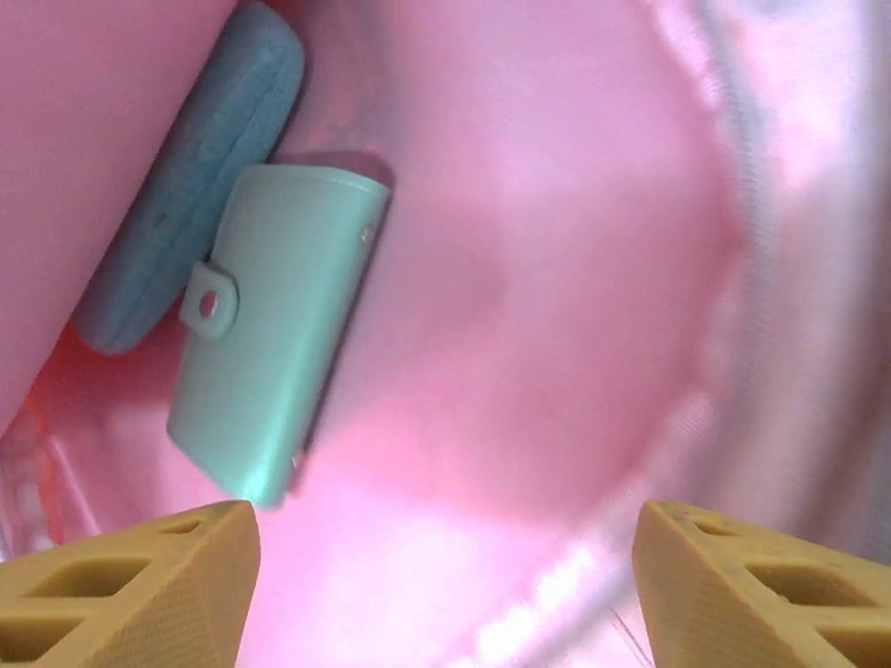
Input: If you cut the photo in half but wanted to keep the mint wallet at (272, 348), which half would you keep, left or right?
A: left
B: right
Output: A
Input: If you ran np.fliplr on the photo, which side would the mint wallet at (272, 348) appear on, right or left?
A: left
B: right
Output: B
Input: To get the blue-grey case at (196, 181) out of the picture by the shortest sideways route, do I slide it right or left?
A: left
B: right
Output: A
